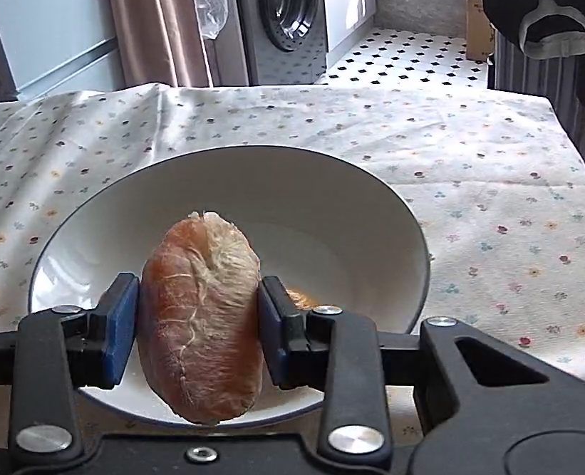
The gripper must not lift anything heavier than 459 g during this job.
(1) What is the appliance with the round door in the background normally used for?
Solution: Washing clothes
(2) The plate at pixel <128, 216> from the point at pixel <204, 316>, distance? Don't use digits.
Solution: twenty-two centimetres
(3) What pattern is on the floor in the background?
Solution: Black dots on white
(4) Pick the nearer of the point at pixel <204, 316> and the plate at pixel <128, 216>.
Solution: the point at pixel <204, 316>
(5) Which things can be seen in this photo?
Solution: A peeled orange-pink fruit in a gripper, a white dish, a speckled tablecloth and a washing machine are in view.
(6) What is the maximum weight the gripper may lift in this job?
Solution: 459 g
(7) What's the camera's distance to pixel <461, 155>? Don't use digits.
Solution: thirty-nine centimetres
